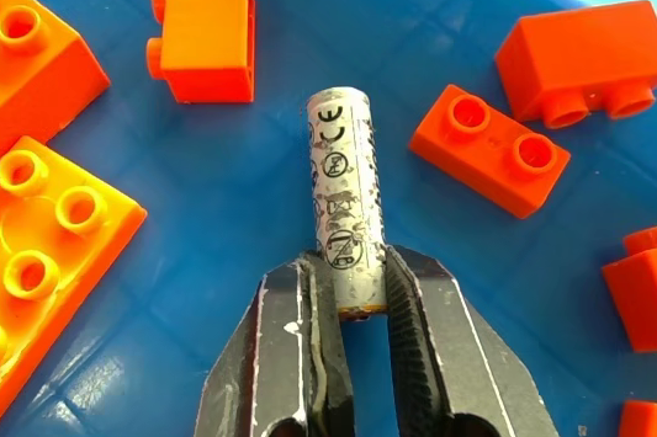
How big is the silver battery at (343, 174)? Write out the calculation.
Actual size ≈ 4.6 cm
Edges: (335, 87), (358, 317)
Apparent size = √((358 - 335)² + (317 - 87)²) = 231 px
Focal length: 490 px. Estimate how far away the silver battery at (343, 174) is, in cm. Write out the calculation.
Depth = focal length × actual size / apparent size = 490 × 4.6 / 231 = 9.8 cm
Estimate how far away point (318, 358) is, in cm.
6.5
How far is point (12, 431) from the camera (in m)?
0.093
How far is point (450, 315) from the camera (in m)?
0.069
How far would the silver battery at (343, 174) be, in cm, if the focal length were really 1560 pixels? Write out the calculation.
Depth = focal length × actual size / apparent size = 1560 × 4.6 / 231 = 31.1 cm
